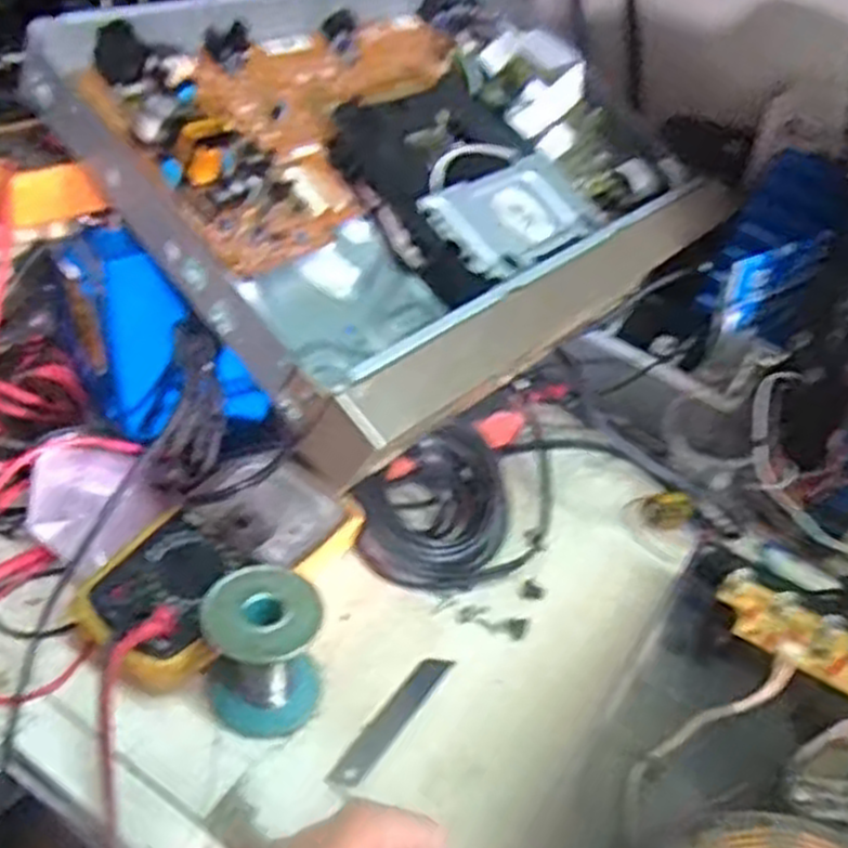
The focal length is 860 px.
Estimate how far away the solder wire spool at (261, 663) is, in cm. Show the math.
Endpoints: (261, 565), (261, 740)
True size ≈ 9.3 cm
Size in pixels = 740 - 565 = 175 px
Depth = focal length · true size / size in pixels = 860 · 9.3 / 175 = 45.7 cm
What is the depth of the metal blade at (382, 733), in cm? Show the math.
Endpoints: (439, 659), (336, 788)
True size ≈ 9.1 cm
Size in pixels = √((439 - 336)² + (788 - 659)²) = 165 px
Depth = focal length · true size / size in pixels = 860 · 9.1 / 165 = 47.4 cm
